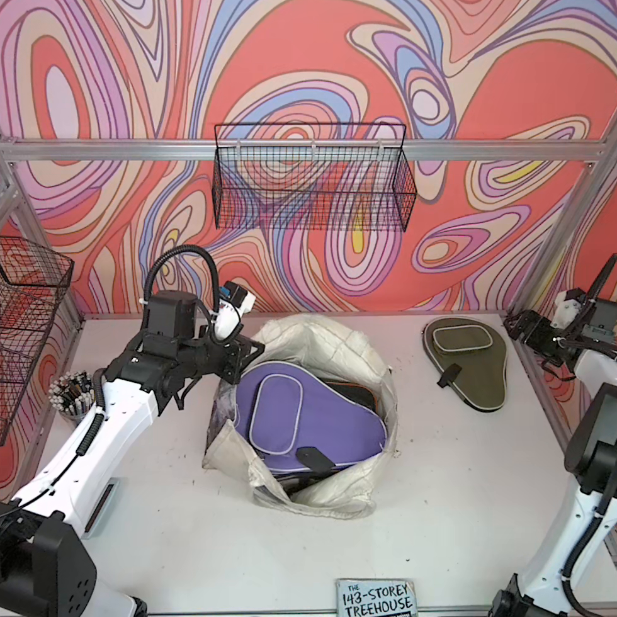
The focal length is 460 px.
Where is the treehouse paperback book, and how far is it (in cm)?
(384, 612), 75.8 cm
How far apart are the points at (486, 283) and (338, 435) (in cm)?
67.2
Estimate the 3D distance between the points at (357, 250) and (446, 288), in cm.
27.4
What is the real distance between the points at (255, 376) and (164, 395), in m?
0.271
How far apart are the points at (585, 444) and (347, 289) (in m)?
0.717
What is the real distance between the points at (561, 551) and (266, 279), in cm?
83.3
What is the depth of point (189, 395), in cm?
71.5
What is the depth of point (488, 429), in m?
1.025
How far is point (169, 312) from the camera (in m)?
0.601
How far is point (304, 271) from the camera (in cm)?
116.4
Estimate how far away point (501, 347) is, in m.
1.128
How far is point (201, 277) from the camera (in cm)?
117.2
